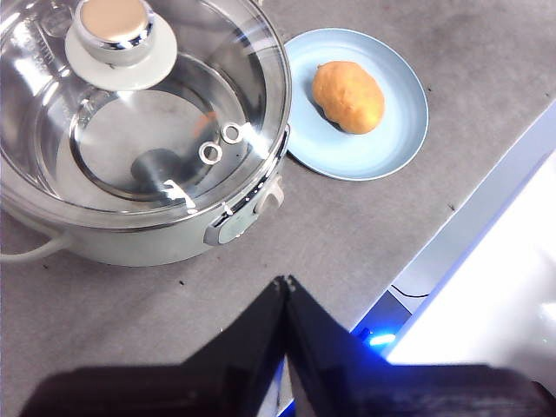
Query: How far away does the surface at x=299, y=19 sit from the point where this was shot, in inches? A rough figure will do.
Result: Maybe 20 in.
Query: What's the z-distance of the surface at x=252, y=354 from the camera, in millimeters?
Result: Roughly 82 mm.
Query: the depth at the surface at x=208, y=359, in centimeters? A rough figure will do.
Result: 8 cm or so.
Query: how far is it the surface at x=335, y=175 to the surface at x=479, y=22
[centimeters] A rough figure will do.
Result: About 34 cm.
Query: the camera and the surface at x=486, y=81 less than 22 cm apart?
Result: Nope.
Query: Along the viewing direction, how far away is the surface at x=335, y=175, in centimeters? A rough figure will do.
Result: Around 44 cm.
